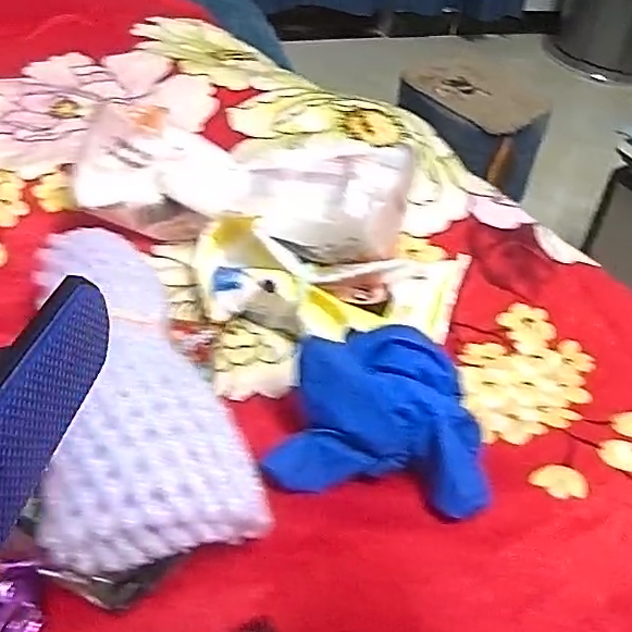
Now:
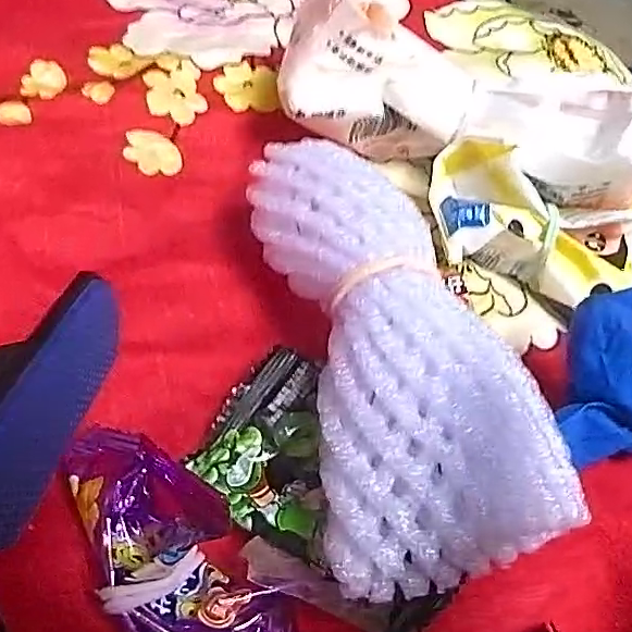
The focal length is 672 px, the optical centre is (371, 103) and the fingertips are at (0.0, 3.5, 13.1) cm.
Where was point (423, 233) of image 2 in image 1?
[144, 292]
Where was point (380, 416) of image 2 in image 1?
[87, 438]
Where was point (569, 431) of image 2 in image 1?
[290, 454]
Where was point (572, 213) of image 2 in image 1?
[331, 269]
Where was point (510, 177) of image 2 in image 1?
[264, 244]
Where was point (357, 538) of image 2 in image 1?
[68, 531]
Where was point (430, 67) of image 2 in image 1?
[196, 157]
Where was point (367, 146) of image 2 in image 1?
[157, 230]
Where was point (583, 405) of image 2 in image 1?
[308, 432]
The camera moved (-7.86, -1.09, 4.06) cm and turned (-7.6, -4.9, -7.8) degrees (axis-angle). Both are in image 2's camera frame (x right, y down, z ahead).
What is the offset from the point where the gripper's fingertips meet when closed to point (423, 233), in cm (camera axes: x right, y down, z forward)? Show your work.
Same point in image 1: (144, 292)
Lens distortion: too large to triangulate
Depth by eye ≈ 18.5 cm
Right of the camera = (x - centre x) · depth / focal length = (423 - 371) · 18.5 / 672 = 1.4 cm
Down from the camera = (y - centre y) · depth / focal length = (233 - 103) · 18.5 / 672 = 3.6 cm
From the fingertips = (right, down, depth) - fingertips = (1.4, 3.6, 18.5) - (0.0, 3.5, 13.1) = (1.4, 0.1, 5.4) cm
Between the fingers? no
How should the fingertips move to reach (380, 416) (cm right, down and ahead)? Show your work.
Same point in image 1: (87, 438)
Lens distortion: too large to triangulate
Depth by eye ≈ 13.4 cm
Right of the camera ≈ 0.2 cm
Down from the camera ≈ 6.8 cm
From the fingertips = (right, down, depth) - fingertips = (0.2, 6.8, 13.4) - (0.0, 3.5, 13.1) = (0.2, 3.3, 0.3) cm
Between the fingers? no
